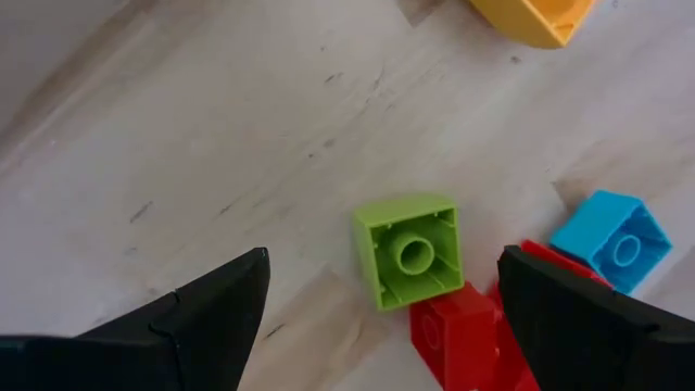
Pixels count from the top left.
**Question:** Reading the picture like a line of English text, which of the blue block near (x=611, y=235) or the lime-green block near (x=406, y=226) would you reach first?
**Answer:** the lime-green block

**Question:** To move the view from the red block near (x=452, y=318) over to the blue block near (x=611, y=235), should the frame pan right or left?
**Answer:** right

